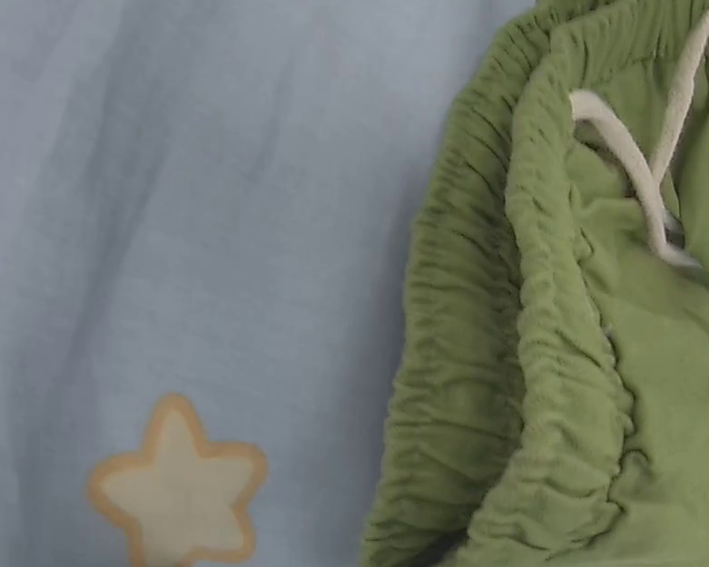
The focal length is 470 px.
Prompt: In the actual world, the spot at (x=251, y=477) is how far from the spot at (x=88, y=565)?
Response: My estimate is 3.6 cm.

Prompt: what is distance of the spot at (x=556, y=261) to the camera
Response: I'd estimate 8.5 cm.

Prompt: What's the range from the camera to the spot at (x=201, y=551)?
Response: I'd estimate 8.4 cm.

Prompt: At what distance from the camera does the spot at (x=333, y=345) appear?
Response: Looks like 10.5 cm.

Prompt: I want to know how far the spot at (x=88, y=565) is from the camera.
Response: Estimated at 7.2 cm.

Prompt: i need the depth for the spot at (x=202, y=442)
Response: Around 8.8 cm.

